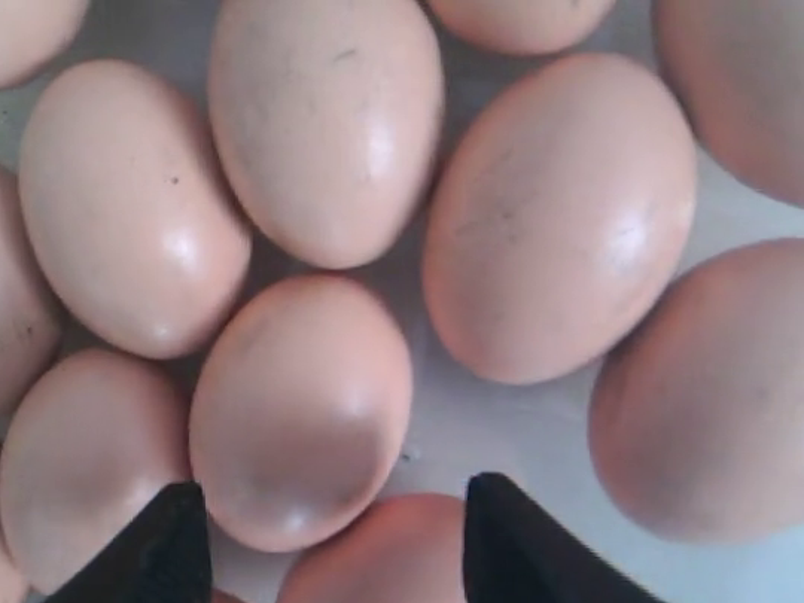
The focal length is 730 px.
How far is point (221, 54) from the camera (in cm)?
12.6
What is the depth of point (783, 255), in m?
0.120
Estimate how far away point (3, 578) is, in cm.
16.5
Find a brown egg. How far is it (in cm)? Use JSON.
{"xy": [563, 201], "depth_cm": 11.2}
